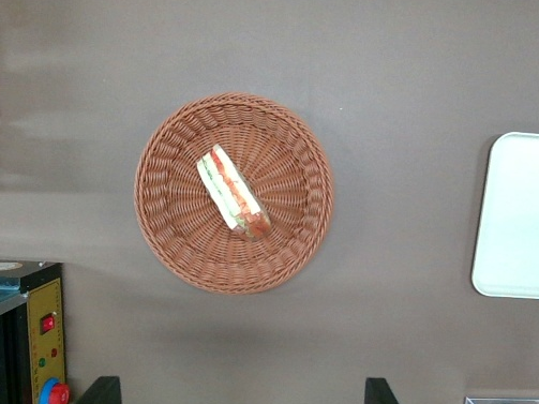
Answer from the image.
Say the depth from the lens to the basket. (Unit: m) 0.64 m
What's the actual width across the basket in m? 0.29 m
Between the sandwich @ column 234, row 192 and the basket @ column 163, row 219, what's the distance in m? 0.15 m
